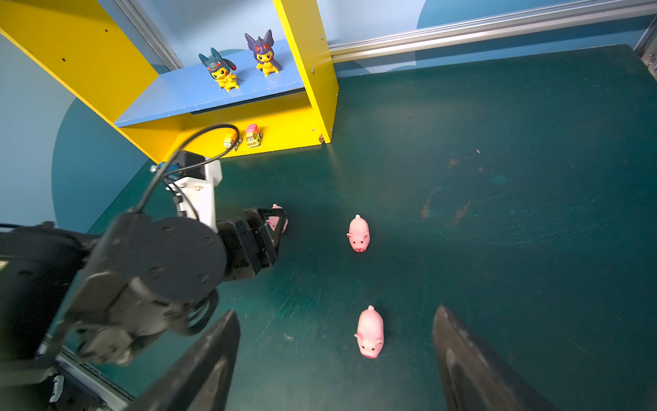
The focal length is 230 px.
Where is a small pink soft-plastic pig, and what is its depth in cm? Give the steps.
Location: (368, 336)
Endpoints: (357, 328), (383, 335)
Apparent size = √((383 - 357)² + (335 - 328)²) = 27 px
True size ≈ 3.1 cm
Distance from the camera = focal length · true size / apparent size = 230 · 3.1 / 27 = 26.4 cm
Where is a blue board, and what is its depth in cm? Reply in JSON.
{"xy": [183, 90], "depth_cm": 54.6}
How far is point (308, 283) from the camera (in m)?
0.35
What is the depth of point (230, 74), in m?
0.45
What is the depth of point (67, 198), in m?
0.56
